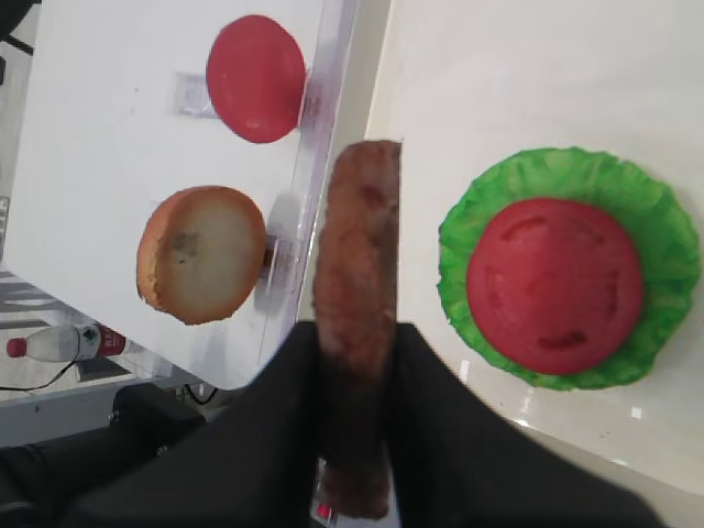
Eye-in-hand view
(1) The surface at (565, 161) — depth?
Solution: Approx. 26.2 cm.
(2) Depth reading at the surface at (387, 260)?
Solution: Approx. 10.5 cm.
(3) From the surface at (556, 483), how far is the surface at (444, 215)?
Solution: Approx. 26.6 cm.
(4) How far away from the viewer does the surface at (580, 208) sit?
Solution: Approx. 25.0 cm.
